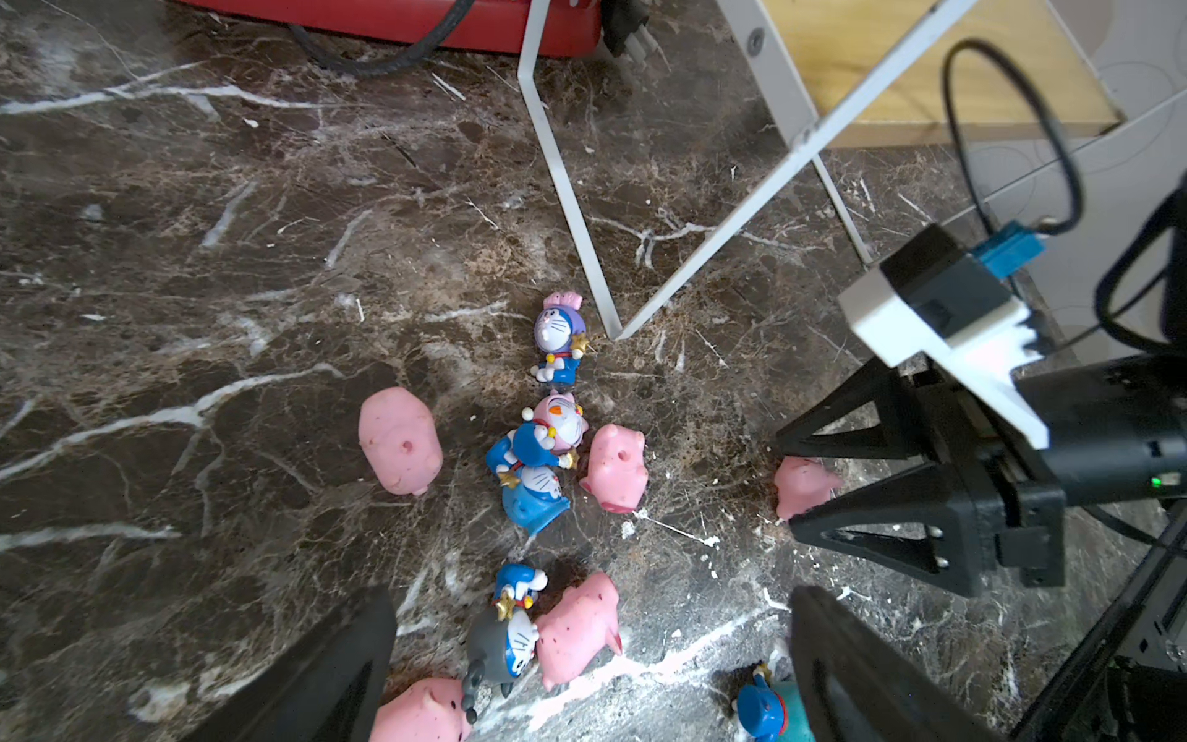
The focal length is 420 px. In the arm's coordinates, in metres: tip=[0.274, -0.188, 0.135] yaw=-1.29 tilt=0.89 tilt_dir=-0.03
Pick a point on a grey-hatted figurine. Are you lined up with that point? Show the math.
Grey-hatted figurine: at (504, 645)
Spot straight below the gripper: (507, 572)
Gap right in the image ≈ -0.002 m
Gap up in the image ≈ -0.024 m
Image right, in the arm's axes = (cos(yaw), sin(yaw)) = (cos(-1.29), sin(-1.29)) = (0.277, -0.961)
Image up, in the arm's axes = (-sin(yaw), cos(yaw)) = (0.961, 0.277)
Move = gap right * image right + gap up * image up = -0.002 * (0.277, -0.961) + (-0.024) * (0.961, 0.277) = (-0.024, -0.005) m
Goal = tip + move = (0.274, -0.188) + (-0.024, -0.005) = (0.250, -0.193) m
Distance to move = sqrt((-0.024)^2 + (-0.005)^2) = 0.025 m
Lined up (within 0.02 m)? 0.025 >= 0.02, so no
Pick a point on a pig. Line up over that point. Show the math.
Pig: at (578, 629)
Spot straight below the gripper: (507, 572)
Gap right in the image ≈ 0.031 m
Gap up in the image ≈ -0.022 m
Image right, in the arm's axes = (cos(yaw), sin(yaw)) = (cos(-1.29), sin(-1.29)) = (0.277, -0.961)
Image up, in the arm's axes = (-sin(yaw), cos(yaw)) = (0.961, 0.277)
Move = gap right * image right + gap up * image up = 0.031 * (0.277, -0.961) + (-0.022) * (0.961, 0.277) = (-0.013, -0.036) m
Goal = tip + move = (0.274, -0.188) + (-0.013, -0.036) = (0.261, -0.224) m
Distance to move = sqrt((-0.013)^2 + (-0.036)^2) = 0.038 m
Already lined up (within 0.02 m)? 0.038 >= 0.02, so no
